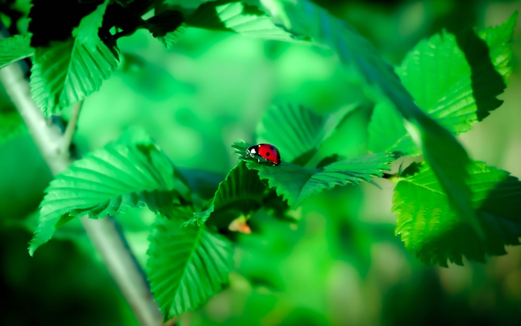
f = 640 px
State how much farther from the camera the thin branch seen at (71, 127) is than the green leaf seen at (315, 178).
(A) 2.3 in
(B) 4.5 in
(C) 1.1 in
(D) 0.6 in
C
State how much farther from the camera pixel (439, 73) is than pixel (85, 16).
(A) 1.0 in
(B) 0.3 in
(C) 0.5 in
A
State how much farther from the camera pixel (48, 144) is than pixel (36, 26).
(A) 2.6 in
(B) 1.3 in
B
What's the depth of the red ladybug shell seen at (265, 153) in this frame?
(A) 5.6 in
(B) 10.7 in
A
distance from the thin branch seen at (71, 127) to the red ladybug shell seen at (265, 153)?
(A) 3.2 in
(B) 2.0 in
B
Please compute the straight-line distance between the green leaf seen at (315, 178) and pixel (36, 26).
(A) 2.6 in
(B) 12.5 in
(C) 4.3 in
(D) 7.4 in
A
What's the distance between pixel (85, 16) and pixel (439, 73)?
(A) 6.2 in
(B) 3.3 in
B
